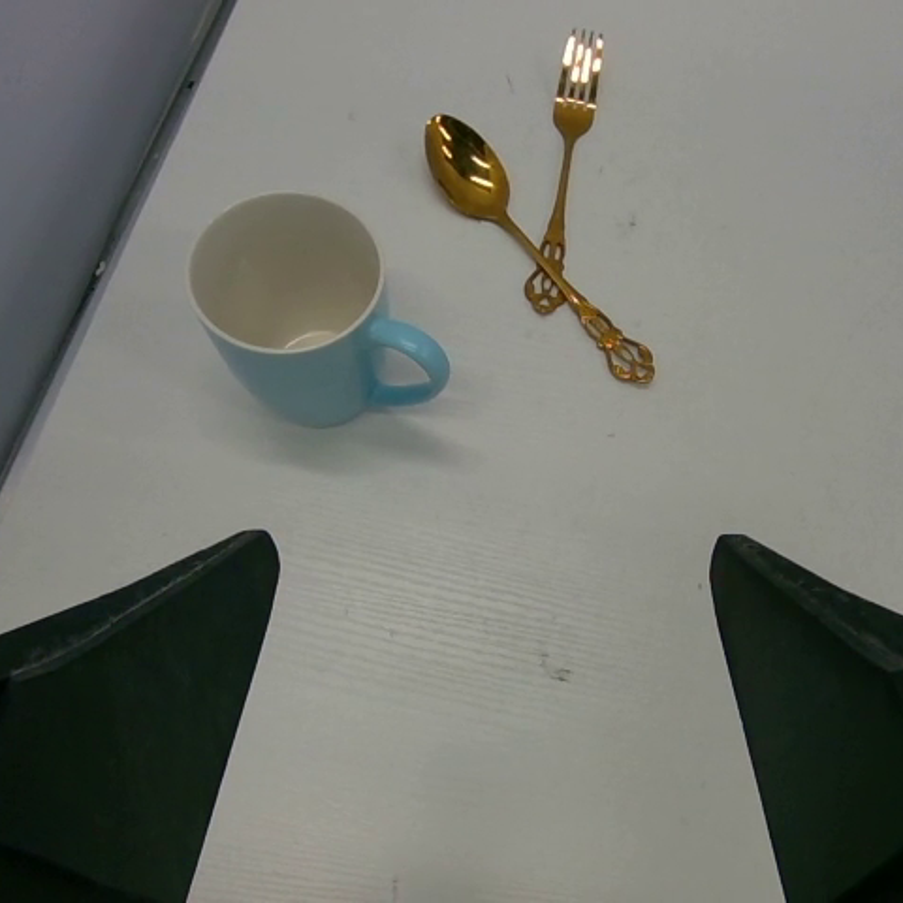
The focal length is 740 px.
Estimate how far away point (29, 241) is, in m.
0.396
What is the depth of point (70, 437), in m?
0.376
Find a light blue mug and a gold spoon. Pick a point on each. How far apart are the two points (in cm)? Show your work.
Light blue mug: pixel (285, 268), depth ≈ 34.7 cm
Gold spoon: pixel (467, 170), depth ≈ 43.0 cm
Offset in the image plane ≈ 11.3 cm
Depth offset = 43.0 - 34.7 = 8.3 cm
Distance = sqrt(offset in the image plane^2 + depth offset^2) = sqrt(11.3^2 + 8.3^2) = 14.0 cm
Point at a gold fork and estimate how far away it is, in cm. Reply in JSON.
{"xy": [586, 46], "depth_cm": 49.7}
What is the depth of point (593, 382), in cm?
41.1
